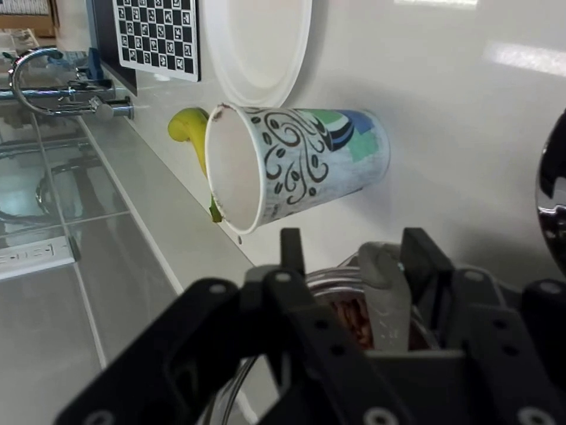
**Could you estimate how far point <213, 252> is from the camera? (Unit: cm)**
It's 56.9 centimetres away.

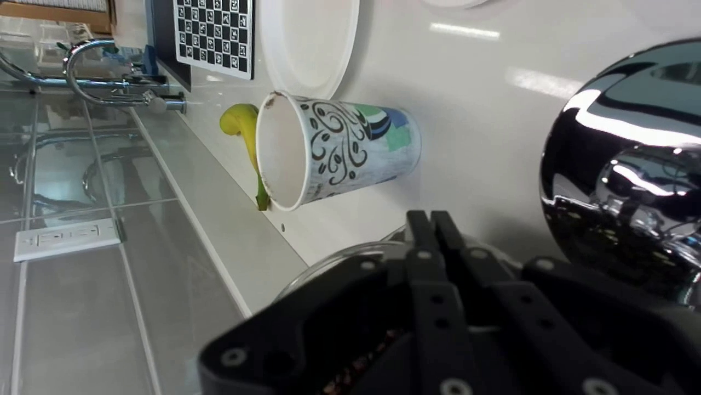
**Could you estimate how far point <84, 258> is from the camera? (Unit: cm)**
It's 49.1 centimetres away.

